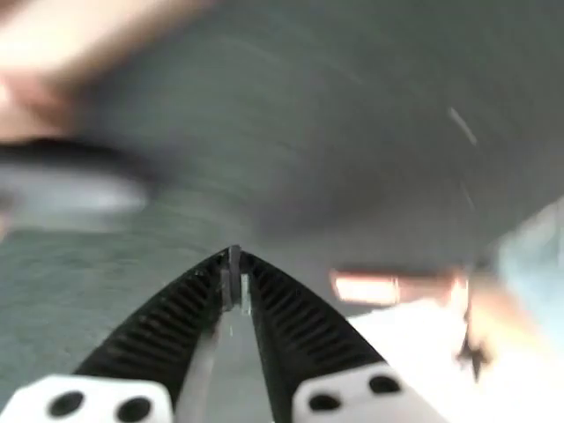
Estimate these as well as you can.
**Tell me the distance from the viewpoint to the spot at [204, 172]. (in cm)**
11.4 cm

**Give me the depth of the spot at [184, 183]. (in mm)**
116 mm

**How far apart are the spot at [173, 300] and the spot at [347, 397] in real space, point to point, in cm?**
5.0 cm

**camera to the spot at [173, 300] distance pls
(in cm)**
10.4 cm

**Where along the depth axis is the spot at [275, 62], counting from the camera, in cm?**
9.3 cm

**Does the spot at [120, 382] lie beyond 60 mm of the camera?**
yes

